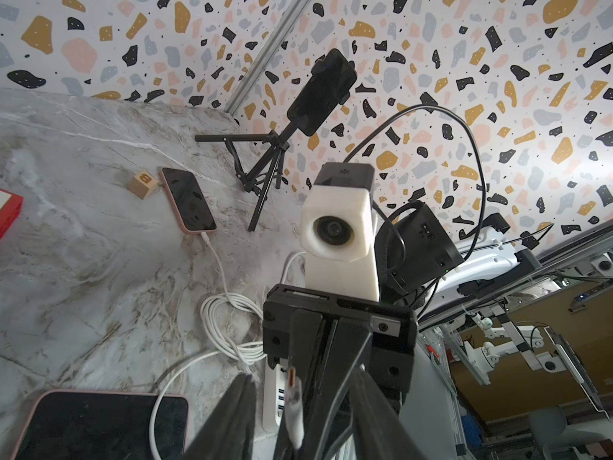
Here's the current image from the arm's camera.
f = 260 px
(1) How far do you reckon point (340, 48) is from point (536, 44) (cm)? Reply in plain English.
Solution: A string stretched from point (340, 48) to point (536, 44) would measure 50.2 cm.
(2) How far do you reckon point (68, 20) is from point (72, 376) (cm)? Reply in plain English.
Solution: A string stretched from point (68, 20) to point (72, 376) would measure 48.8 cm.
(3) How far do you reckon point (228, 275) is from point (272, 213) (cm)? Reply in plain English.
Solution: A string stretched from point (228, 275) to point (272, 213) would measure 27.5 cm.
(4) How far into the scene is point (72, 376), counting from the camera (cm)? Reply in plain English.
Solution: From the lens, point (72, 376) is about 26.5 cm away.
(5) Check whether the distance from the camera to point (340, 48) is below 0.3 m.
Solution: no
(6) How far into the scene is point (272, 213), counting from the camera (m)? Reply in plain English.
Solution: Along the camera's viewing axis, point (272, 213) is 0.735 m out.
